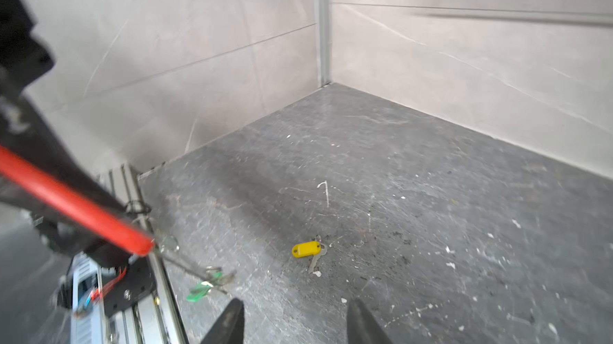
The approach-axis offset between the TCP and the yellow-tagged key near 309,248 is 9.1 inches.
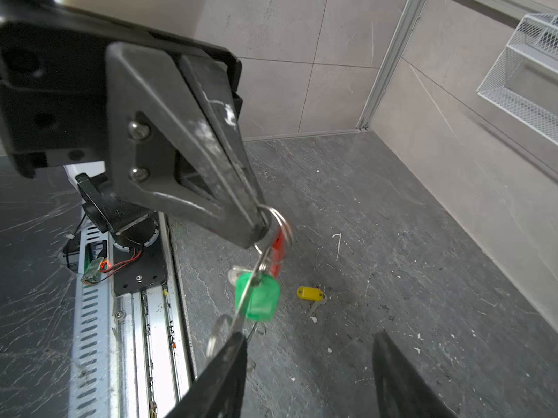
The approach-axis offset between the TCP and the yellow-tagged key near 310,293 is 10.4 inches.
